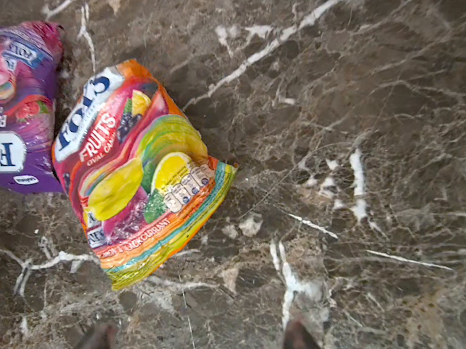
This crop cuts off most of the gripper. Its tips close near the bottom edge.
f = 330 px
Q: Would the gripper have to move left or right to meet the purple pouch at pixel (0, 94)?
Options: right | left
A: left
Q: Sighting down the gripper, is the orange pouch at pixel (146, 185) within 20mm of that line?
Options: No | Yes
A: No
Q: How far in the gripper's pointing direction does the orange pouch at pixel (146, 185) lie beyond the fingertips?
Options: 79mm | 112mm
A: 112mm
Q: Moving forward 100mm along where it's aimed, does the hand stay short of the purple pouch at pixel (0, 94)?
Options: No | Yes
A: Yes
